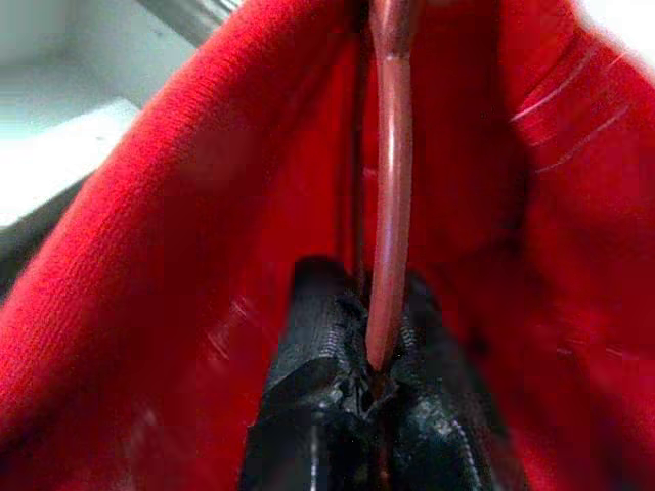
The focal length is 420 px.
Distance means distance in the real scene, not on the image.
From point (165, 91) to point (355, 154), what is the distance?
0.050m

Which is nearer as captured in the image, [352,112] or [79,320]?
[79,320]

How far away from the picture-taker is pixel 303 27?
73 millimetres

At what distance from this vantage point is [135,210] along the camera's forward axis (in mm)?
68

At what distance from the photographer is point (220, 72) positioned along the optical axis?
0.224ft

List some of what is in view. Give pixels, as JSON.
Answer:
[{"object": "red hanger", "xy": [389, 206]}]

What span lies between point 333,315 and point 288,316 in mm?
11

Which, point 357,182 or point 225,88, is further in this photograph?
point 357,182

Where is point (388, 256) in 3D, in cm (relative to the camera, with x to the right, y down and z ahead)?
(0.9, 0.2, 6.4)

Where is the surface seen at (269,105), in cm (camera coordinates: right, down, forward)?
(-1.1, -2.6, 7.9)

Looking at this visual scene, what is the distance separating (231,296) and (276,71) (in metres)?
0.055

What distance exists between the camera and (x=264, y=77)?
0.073 m

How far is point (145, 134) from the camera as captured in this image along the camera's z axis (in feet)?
0.218

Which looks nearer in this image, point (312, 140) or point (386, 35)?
point (386, 35)

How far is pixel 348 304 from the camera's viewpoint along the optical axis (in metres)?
0.069

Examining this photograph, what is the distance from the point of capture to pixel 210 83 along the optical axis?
0.224ft

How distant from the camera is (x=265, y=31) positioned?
2.73 inches

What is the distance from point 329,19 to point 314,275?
48 mm
